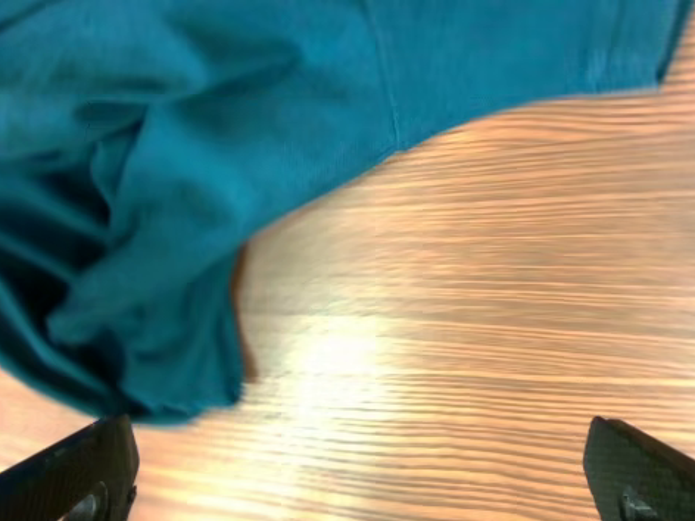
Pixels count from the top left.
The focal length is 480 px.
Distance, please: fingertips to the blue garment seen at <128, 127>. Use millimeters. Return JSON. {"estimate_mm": 250}
